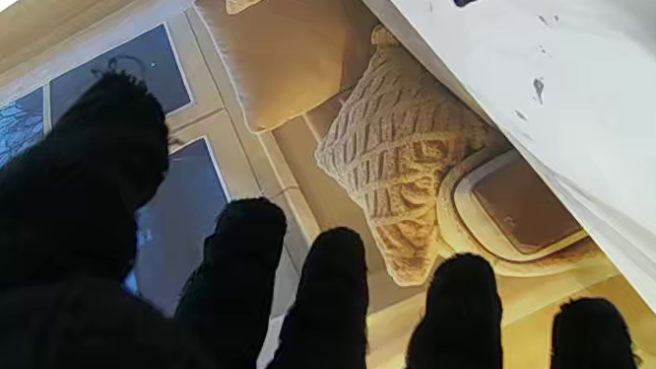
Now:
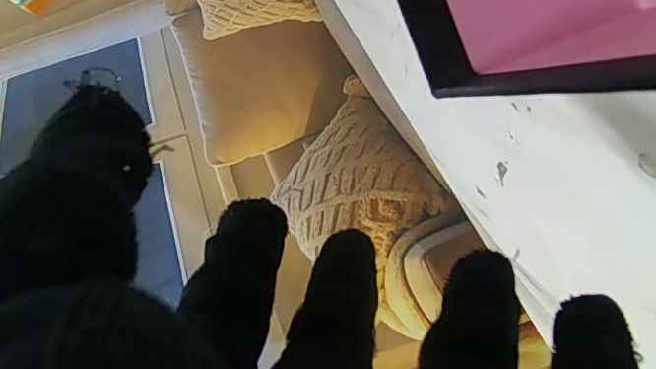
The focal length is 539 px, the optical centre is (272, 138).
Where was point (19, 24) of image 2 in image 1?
[51, 27]
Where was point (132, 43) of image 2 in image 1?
[160, 29]
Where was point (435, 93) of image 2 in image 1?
[458, 2]
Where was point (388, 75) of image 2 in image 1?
[415, 18]
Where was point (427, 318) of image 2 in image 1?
[484, 247]
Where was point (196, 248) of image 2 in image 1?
hidden
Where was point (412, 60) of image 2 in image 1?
out of view
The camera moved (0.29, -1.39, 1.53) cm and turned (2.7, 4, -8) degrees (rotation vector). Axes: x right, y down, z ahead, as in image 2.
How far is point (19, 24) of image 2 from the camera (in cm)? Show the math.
Same point in image 1: (51, 27)
Lens distortion: small
With the camera's turn undone = (51, 27) rotated by (-2.7, -4, 8) degrees = (25, 17)
Parallax in y = 17 - 24 = -7 px, too small to triangulate
Depth by eye ≈ 93.2 cm
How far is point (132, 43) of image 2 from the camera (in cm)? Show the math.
Same point in image 1: (160, 29)
Lens distortion: small
With the camera's turn undone = (160, 29) rotated by (-2.7, -4, 8) degrees = (136, 36)
Parallax in y = 36 - 43 = -7 px, too small to triangulate
Depth by eye ≈ 82.0 cm
